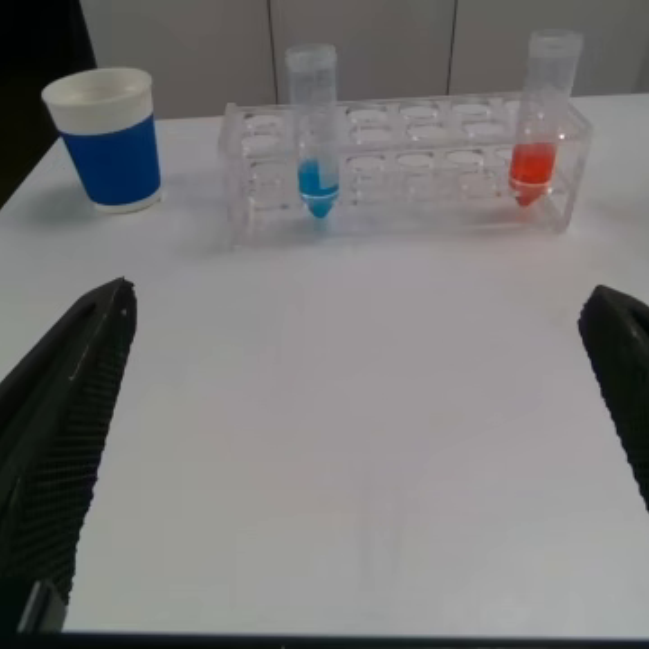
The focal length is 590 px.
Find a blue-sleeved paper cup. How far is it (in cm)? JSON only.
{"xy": [123, 172], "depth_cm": 43.8}
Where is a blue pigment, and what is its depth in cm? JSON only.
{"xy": [319, 197], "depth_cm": 39.6}
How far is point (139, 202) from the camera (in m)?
0.460
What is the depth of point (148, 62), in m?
1.151
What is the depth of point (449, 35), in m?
1.262
